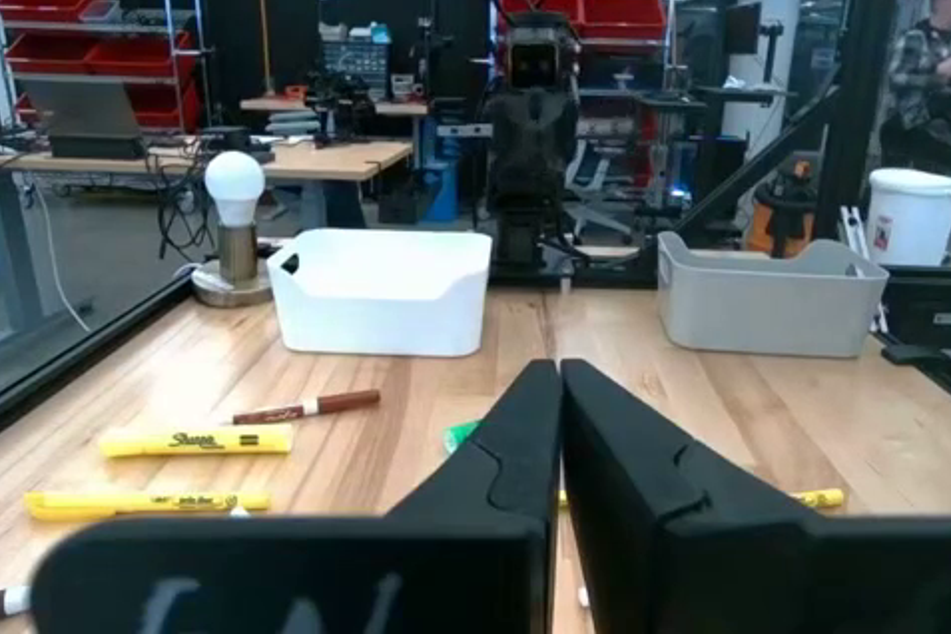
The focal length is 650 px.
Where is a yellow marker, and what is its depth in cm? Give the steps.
Pixel: (212, 441)
Edges: (100, 444), (291, 438)
Apparent size = sqrt((291 - 100)**2 + (444 - 438)**2) = 191 px
True size ~ 12.7 cm
Distance = focal length * true size / apparent size = 650 * 12.7 / 191 = 43.2 cm
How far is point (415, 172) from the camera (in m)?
2.628
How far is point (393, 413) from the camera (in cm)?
49.0
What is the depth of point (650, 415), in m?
0.082
